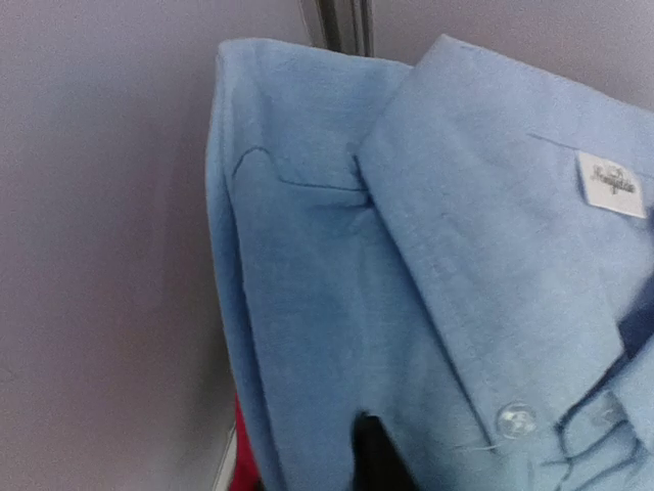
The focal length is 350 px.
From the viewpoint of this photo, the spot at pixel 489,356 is 8.4 cm away.
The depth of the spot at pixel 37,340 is 6.9 cm.
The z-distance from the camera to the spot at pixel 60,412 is 7.8 cm.
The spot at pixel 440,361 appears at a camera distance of 8.9 cm.
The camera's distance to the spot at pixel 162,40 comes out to 8.5 cm.
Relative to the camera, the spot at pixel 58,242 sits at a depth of 7.2 cm.
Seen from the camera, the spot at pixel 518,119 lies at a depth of 9.1 cm.
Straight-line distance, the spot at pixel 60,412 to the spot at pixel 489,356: 13.2 cm.
